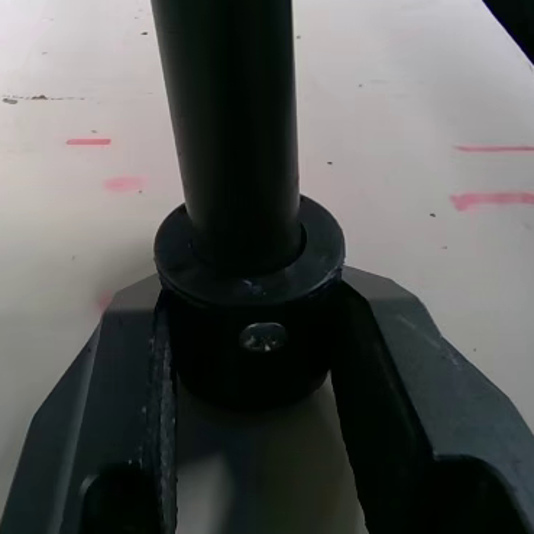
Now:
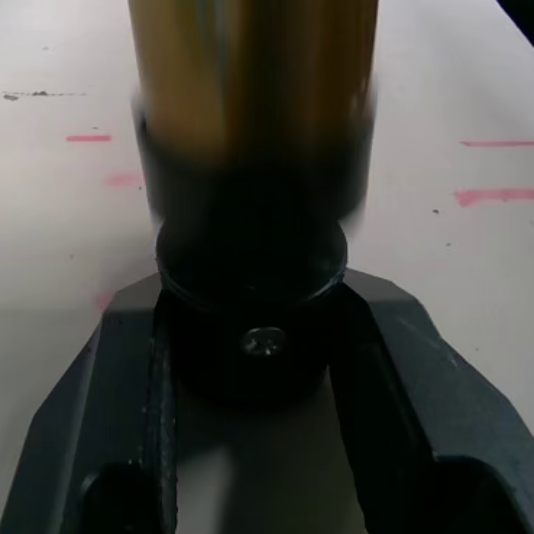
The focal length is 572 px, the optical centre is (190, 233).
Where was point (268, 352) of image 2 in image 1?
[267, 348]
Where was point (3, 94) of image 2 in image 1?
[2, 98]
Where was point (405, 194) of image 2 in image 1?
[403, 198]
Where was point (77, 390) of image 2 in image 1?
on the gripper
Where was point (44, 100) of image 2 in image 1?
[43, 104]
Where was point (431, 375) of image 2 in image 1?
on the gripper
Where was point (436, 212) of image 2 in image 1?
[432, 215]
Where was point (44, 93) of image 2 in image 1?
[43, 97]
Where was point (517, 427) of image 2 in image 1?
on the gripper
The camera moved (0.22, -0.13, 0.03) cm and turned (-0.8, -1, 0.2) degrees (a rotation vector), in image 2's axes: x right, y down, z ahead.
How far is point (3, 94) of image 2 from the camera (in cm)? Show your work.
Match in image 1: (2, 98)
Lens distortion: small
Without the rotation = (2, 98) rotated by (0.8, 1, -0.2) degrees = (12, 91)
Parallax in x = 12 - 3 = 9 px, too small to triangulate
Depth ≈ 15.6 cm
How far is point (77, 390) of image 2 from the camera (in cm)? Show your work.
Match in image 1: it moves with the camera, so can't triangulate
Depth ≈ 6.5 cm
